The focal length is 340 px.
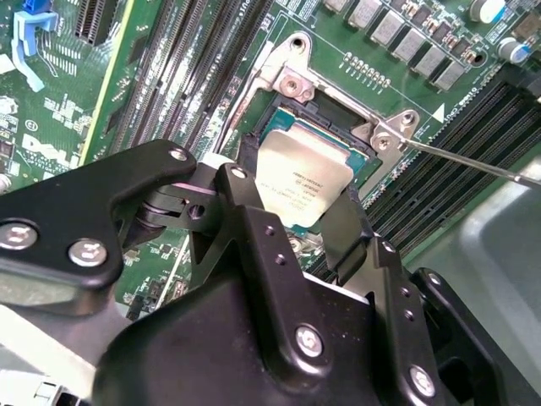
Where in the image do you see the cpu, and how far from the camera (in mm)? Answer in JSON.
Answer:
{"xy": [305, 178], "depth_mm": 150}

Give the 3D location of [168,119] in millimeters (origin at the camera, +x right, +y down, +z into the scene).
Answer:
(-42, -34, 140)

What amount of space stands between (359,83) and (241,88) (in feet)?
0.15

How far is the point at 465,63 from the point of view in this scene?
128 millimetres

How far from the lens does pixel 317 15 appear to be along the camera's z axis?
12.0 centimetres

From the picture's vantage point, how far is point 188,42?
124 millimetres

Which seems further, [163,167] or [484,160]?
[484,160]

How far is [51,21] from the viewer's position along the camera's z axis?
11.9 centimetres

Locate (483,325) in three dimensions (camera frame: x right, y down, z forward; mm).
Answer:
(93, 54, 143)

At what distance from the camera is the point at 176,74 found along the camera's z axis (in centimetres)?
13.0

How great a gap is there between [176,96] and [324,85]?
2.33 inches

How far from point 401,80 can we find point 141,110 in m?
0.11

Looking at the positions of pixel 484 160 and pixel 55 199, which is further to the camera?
pixel 484 160

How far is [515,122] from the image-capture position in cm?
13.8

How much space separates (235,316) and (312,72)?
0.325 ft

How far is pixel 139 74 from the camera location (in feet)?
0.42

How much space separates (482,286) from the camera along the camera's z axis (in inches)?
5.99

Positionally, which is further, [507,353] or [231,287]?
[507,353]

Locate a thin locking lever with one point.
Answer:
(473, 161)
